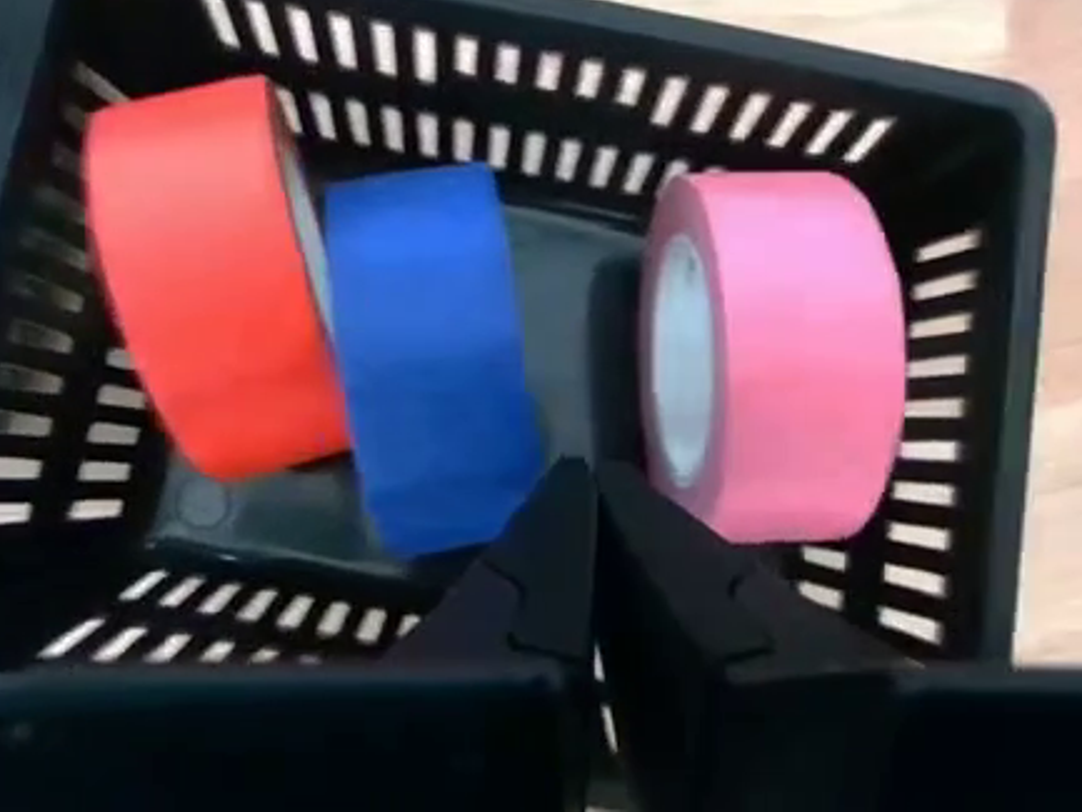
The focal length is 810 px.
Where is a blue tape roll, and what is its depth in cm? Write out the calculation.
Position in the image: (443, 428)
Edges: (399, 172), (464, 544)
Apparent span = sqrt((464 - 399)**2 + (544 - 172)**2) = 378 px
True span ~ 5.5 cm
Distance = focal length * true span / apparent span = 810 * 5.5 / 378 = 11.8 cm
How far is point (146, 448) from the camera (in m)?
0.158
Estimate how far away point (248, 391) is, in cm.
11.2
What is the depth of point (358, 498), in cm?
16.3
